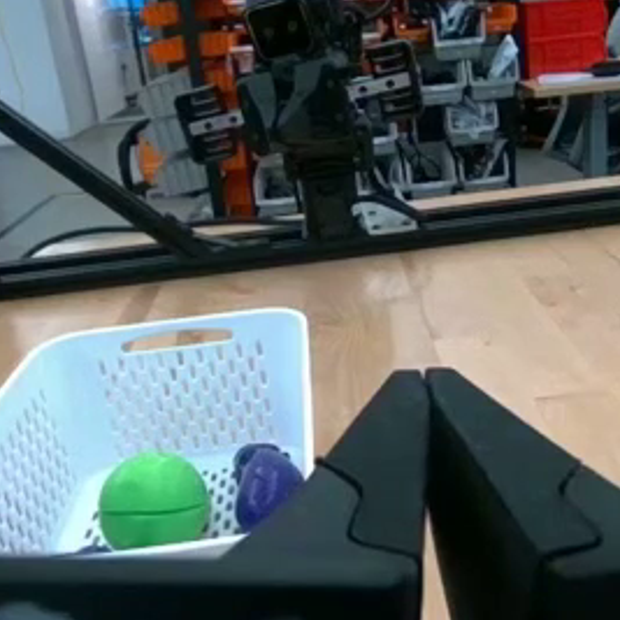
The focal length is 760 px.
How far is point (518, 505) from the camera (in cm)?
6.6
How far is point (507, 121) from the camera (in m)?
2.01
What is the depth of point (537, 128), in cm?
252.4
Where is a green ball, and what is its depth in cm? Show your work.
Pixel: (154, 498)
Edges: (100, 505), (206, 493)
Size in the image = √((206 − 100)² + (505 − 493)²) = 107 px
Actual size ≈ 4.6 cm
Distance from the camera = focal length × actual size / size in the image = 760 × 4.6 / 107 = 32.7 cm
